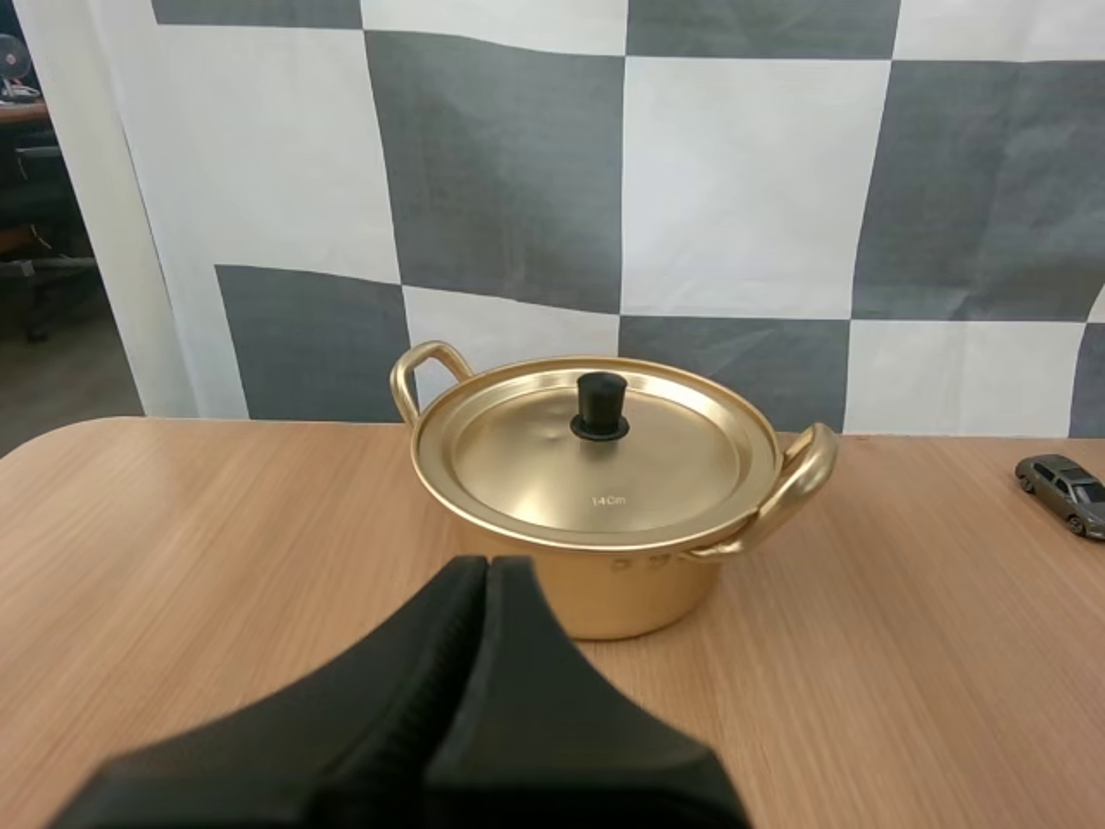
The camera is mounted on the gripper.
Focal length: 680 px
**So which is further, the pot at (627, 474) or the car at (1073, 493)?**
car

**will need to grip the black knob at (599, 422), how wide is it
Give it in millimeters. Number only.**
20

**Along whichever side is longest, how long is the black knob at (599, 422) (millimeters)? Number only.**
32

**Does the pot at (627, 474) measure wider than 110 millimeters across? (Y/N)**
Y

